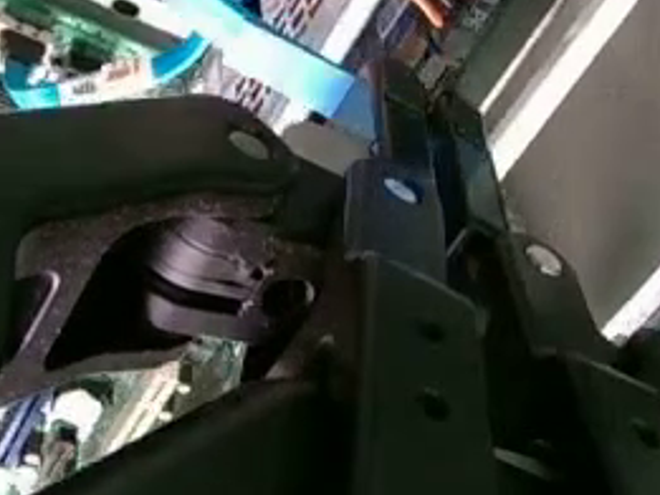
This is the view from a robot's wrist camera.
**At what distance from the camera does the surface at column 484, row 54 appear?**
18.7cm, roughly.

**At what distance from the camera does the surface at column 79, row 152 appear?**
9.6cm, roughly.

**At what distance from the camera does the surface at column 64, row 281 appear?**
9.6cm, roughly.

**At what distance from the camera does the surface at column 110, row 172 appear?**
9.6cm, roughly.

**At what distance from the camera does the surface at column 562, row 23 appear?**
18.9cm, roughly.

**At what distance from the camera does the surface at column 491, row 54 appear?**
18.8cm, roughly.

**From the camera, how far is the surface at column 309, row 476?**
That's 8.3cm.

